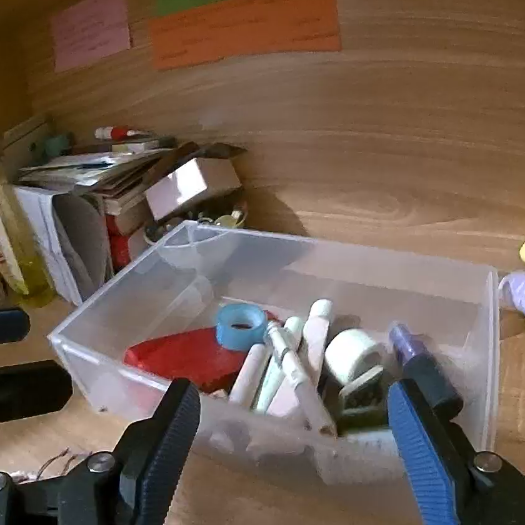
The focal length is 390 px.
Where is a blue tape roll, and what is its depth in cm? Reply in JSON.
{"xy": [234, 337], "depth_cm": 28.4}
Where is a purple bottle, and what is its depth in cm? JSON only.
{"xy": [417, 362], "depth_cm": 24.3}
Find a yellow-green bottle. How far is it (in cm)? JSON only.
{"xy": [18, 261], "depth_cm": 35.1}
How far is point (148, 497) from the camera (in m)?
0.069
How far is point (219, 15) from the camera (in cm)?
30.5
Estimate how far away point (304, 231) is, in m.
0.418
